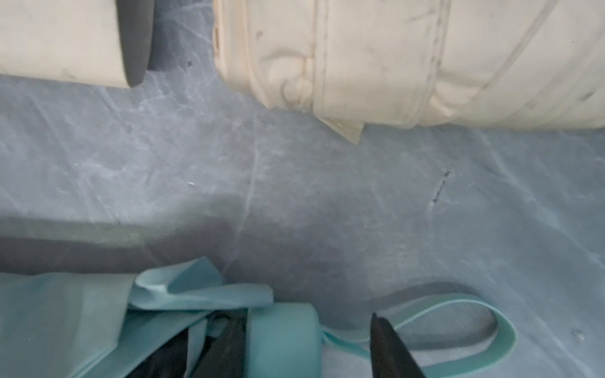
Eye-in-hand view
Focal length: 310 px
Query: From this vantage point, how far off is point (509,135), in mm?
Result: 116 millimeters.
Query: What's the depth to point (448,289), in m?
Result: Maybe 0.123 meters.
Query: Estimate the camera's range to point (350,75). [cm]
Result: Maybe 7.5 centimeters.
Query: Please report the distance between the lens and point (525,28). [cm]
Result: 7.0 centimeters.
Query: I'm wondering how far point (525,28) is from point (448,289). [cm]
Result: Looks like 9.0 centimeters.
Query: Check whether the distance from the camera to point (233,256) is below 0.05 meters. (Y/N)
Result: N
